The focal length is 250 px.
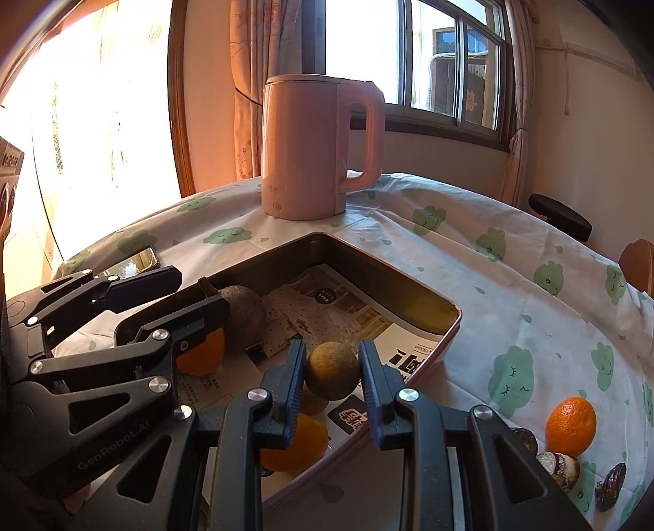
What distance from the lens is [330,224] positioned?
341 mm

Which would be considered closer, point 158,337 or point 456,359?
point 158,337

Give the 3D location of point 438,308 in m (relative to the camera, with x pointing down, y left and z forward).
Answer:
(0.019, -0.076, 0.163)

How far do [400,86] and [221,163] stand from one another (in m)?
1.032

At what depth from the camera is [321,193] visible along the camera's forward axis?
1.126ft

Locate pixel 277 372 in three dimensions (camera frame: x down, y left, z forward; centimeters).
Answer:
(3.6, 2.1, 9.4)

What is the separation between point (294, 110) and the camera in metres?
0.269

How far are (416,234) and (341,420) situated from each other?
0.830 ft

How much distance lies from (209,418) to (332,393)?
2.09 inches

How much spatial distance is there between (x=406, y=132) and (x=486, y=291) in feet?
4.040

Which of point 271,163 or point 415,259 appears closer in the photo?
point 415,259

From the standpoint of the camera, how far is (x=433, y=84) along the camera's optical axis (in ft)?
3.643

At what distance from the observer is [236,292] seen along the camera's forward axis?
16.2cm

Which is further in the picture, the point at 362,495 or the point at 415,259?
the point at 415,259

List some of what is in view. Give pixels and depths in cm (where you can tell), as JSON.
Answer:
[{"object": "tray", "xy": [445, 326]}, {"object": "tabletop", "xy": [510, 302], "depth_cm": 21.4}, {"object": "brownish fruit", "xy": [331, 371], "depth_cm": 10.1}]

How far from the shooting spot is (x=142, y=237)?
0.291 m

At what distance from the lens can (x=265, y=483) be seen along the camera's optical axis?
3.96 inches

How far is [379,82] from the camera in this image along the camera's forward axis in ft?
3.288
